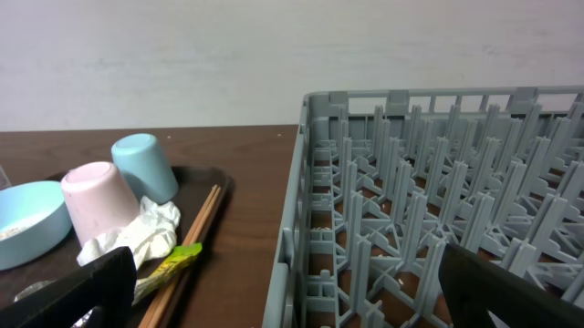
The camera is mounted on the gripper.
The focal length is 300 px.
- Is the light-blue bowl seen at x=33, y=209 less or more of a hazard to an arm working on the left side of the view than to one on the right?
(a) more
(b) less
- (a)
- Measured horizontally, which side edge of the photo is a longer distance from the light-blue cup seen at x=140, y=160: left or right?
(a) left
(b) right
- (b)
- Looking at this photo directly, which side of the picture is the light-blue bowl seen at x=33, y=209 on, right or left?
(a) right
(b) left
- (b)
